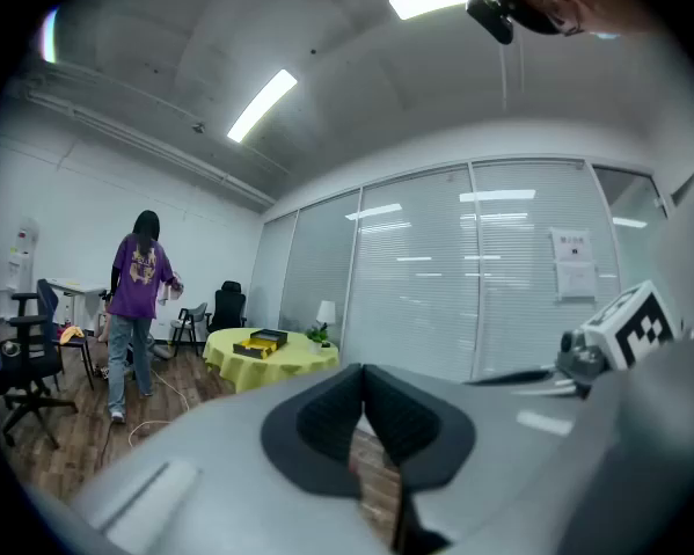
real distance point (204,257) to point (429,182):
336 cm.
which nearer the box at pixel (257,343) vs point (499,299):
Point (499,299).
dist point (499,299) to the box at pixel (257,343):
165 cm.
point (429,182) depth:
136 cm.
closer one (point (389,283), point (470,373)):
Point (470,373).
point (316,211) z-depth:
220 cm.
point (258,358) distance from lens:
87 cm.
point (470,373) / point (389,283) distance:
90 cm.
